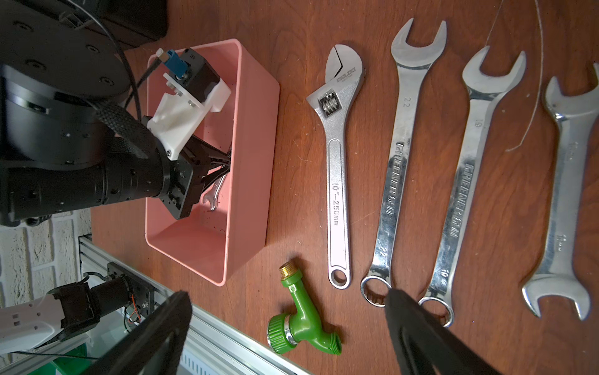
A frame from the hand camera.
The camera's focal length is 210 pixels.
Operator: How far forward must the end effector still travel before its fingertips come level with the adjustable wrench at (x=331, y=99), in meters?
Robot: 0.172 meters.
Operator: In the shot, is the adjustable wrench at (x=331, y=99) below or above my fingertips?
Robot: Above.
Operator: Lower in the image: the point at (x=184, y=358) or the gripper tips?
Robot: The point at (x=184, y=358).
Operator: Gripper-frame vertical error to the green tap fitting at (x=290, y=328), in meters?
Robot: 0.166 meters down.
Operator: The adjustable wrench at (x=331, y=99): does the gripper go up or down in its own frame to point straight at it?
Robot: Up.
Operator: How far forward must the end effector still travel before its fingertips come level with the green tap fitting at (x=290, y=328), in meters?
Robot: 0.090 meters.
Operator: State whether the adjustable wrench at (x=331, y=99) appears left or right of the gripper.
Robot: Right.
